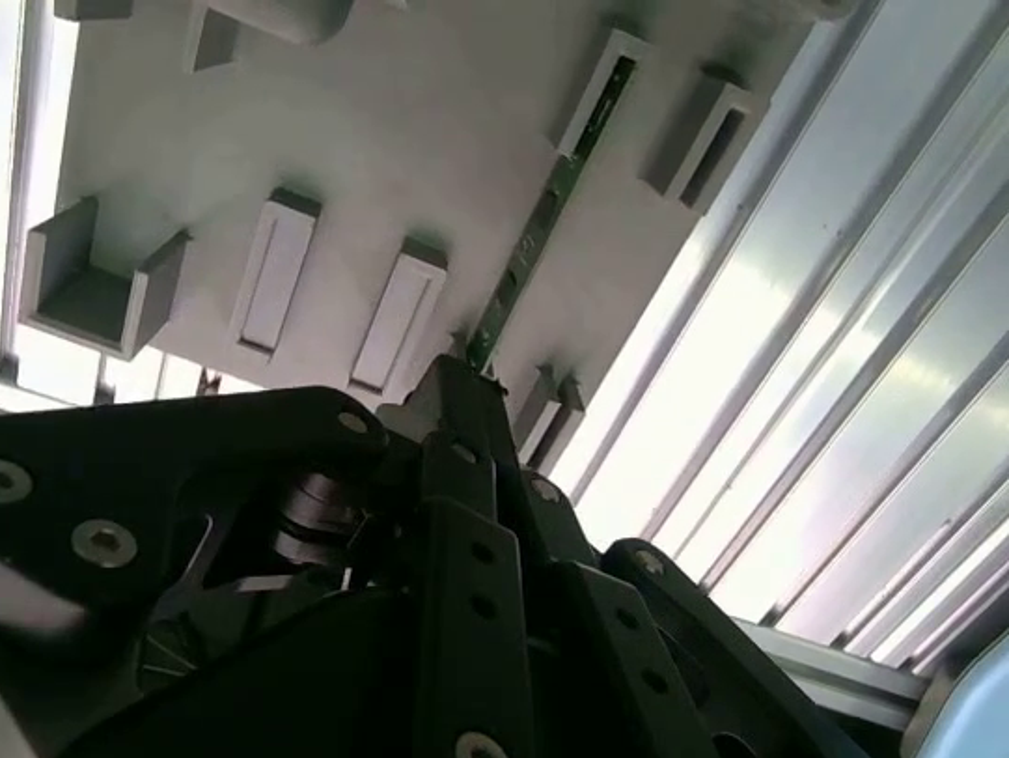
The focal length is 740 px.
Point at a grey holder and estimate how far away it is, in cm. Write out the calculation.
Pixel: (107, 312)
Endpoints: (24, 248), (172, 302)
Apparent span = sqrt((172 - 24)**2 + (302 - 248)**2) = 158 px
True span ~ 4.9 cm
Depth = focal length * true span / apparent span = 740 * 4.9 / 158 = 22.9 cm
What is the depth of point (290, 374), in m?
0.285
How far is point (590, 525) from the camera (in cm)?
32.8
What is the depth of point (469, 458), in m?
0.125
